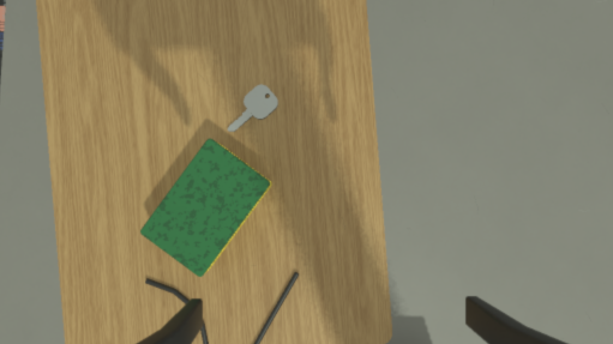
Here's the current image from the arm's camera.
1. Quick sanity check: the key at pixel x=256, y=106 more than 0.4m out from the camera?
no
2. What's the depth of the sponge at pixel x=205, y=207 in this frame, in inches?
approx. 9in
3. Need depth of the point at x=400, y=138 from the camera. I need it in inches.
approx. 11in
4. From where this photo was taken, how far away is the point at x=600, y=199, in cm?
approx. 28cm
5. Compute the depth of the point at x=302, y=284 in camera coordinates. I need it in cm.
approx. 26cm
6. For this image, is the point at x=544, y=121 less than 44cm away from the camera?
yes
